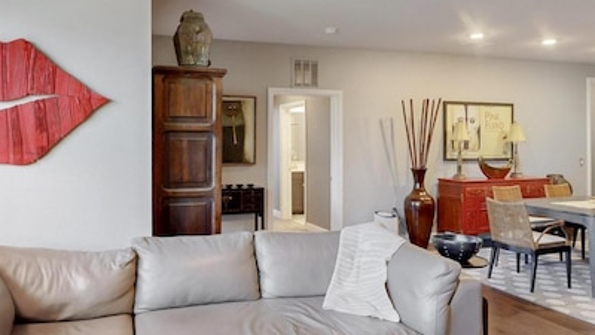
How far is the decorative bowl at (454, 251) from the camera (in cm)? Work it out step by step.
Edges: (432, 239), (482, 246)
Real span ≈ 28.3 cm
Span in pixels = sqrt((482 - 432)^2 + (246 - 239)^2) = 50 px
Focal length ≈ 530 px
Distance from the camera = focal length * real span / span in pixels = 530 * 28.3 / 50 = 300.0 cm
